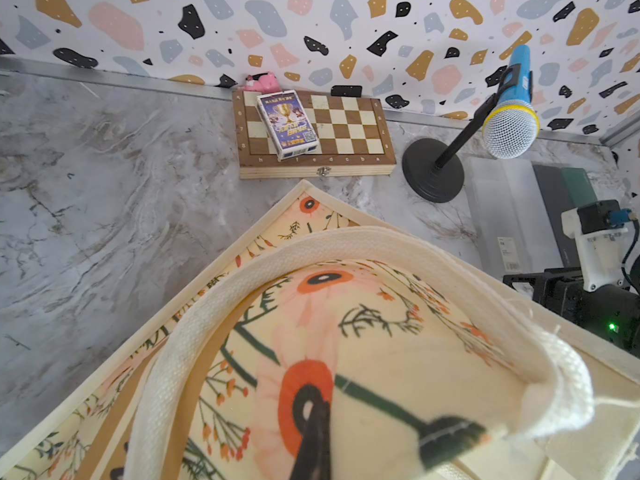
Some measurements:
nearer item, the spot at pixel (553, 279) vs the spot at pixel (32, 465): The spot at pixel (32, 465).
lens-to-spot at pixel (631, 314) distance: 27.4 centimeters.
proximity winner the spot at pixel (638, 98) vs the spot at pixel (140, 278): The spot at pixel (140, 278).
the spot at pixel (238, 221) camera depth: 42.8 centimeters.
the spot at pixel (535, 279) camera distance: 35.3 centimeters.
